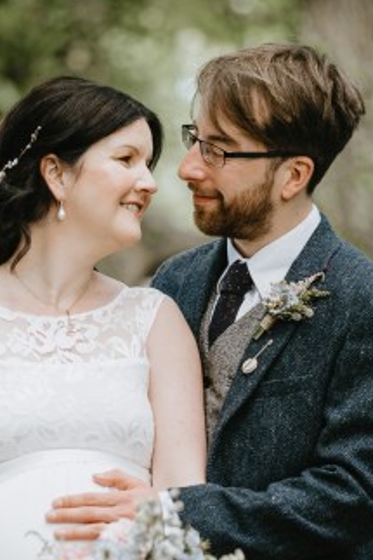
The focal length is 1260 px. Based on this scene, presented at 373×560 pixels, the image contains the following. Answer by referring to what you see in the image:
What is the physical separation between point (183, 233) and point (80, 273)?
6.25m

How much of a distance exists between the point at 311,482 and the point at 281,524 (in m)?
0.11

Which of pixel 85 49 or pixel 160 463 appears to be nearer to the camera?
pixel 160 463

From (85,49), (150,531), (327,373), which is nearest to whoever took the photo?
(150,531)

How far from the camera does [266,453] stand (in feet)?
9.20

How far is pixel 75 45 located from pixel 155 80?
4.07 metres

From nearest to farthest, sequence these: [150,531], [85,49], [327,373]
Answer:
[150,531]
[327,373]
[85,49]

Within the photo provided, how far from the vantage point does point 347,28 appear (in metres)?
7.77

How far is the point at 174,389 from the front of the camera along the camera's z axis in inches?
114

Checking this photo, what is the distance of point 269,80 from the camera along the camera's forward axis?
2.96 meters

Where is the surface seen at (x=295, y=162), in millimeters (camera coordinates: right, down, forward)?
(260, -279, 3016)

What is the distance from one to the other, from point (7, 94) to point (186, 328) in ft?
32.1

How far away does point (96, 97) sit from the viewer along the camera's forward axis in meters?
3.03

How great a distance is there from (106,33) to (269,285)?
7729 millimetres

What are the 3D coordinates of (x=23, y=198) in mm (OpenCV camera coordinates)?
(-397, -198, 3090)

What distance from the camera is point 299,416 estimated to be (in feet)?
9.17

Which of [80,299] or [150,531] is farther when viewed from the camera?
[80,299]

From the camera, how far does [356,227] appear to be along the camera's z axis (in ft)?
24.4

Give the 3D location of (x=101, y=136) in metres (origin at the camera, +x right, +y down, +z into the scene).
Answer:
(-0.20, -0.34, 3.00)

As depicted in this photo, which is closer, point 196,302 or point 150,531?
point 150,531

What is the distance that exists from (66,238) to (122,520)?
0.83 m

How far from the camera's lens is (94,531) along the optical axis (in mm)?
2583

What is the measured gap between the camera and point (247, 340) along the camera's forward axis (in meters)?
2.95
